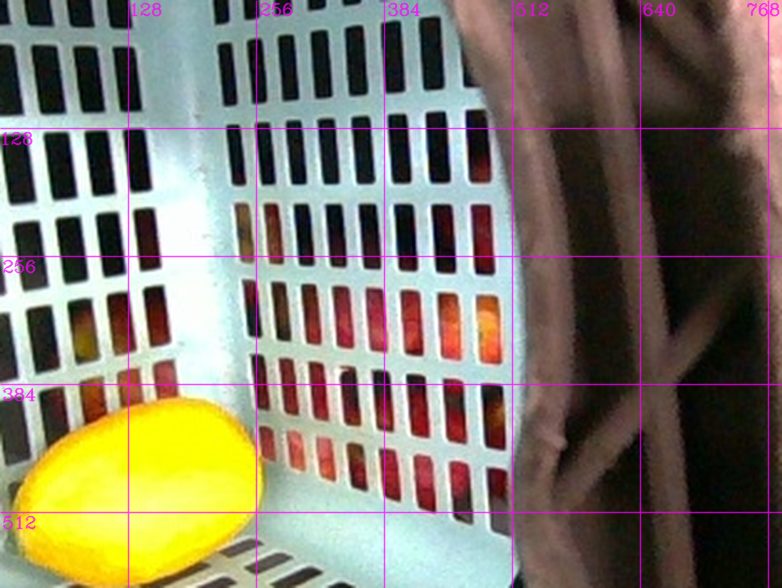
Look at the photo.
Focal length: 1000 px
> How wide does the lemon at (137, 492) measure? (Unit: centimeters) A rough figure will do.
6 centimetres
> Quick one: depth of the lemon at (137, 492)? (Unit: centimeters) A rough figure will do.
31 centimetres
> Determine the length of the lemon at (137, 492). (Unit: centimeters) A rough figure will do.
8 centimetres
